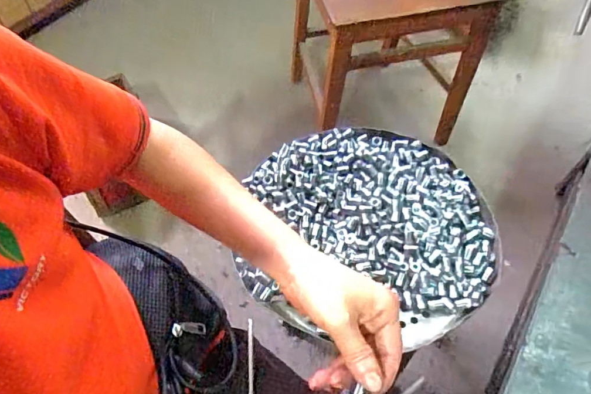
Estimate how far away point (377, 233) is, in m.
0.652
